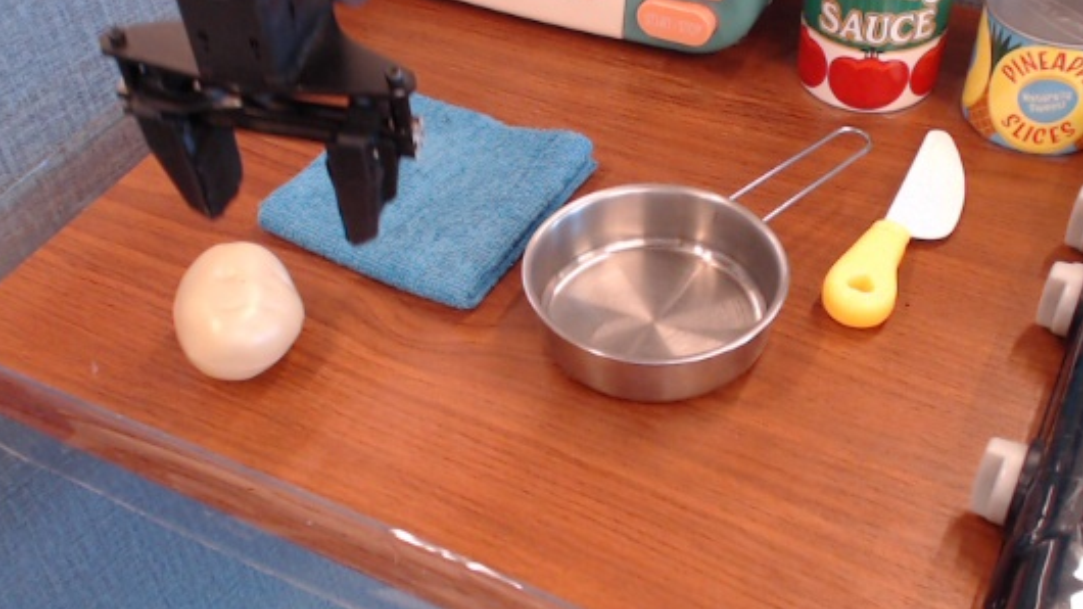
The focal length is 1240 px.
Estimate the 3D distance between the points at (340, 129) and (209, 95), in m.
0.048
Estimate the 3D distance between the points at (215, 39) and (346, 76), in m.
0.039
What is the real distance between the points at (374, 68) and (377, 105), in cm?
1.2
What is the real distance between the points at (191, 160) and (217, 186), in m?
0.022
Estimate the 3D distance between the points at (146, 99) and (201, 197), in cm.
4.0
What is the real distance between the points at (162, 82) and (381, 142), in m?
0.072
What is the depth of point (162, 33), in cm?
39.3
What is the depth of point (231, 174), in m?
0.439
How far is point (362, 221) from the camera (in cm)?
41.1
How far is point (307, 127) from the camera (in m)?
0.396
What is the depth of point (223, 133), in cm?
42.8
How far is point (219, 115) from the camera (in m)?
0.401
